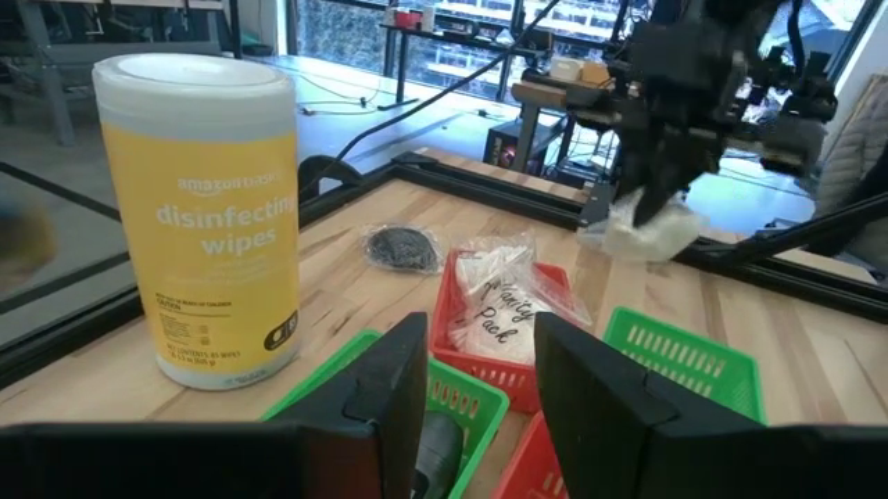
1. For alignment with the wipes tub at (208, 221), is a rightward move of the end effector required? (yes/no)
No
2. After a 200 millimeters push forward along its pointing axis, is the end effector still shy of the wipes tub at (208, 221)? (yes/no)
No
